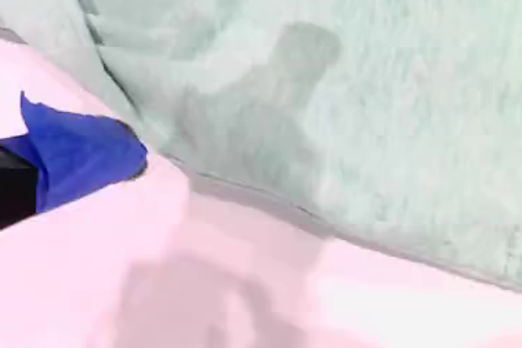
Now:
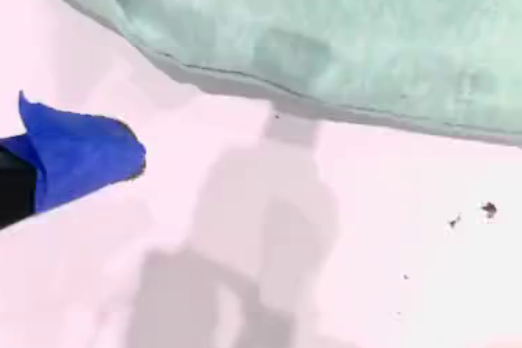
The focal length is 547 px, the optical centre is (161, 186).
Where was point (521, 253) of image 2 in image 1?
out of view
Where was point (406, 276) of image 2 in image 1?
out of view
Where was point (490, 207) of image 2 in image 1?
out of view
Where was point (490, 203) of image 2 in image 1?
out of view
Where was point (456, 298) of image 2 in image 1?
out of view
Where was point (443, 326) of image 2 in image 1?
out of view
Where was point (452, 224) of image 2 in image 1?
out of view
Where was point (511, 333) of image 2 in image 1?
out of view
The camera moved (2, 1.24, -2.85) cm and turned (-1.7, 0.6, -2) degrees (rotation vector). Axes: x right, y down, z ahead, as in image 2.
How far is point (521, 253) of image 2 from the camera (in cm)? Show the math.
Same point in image 1: out of view, so can't triangulate
Depth by eye ≈ 10.2 cm
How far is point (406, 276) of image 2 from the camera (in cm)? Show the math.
Same point in image 1: out of view, so can't triangulate
Depth by eye ≈ 11.4 cm
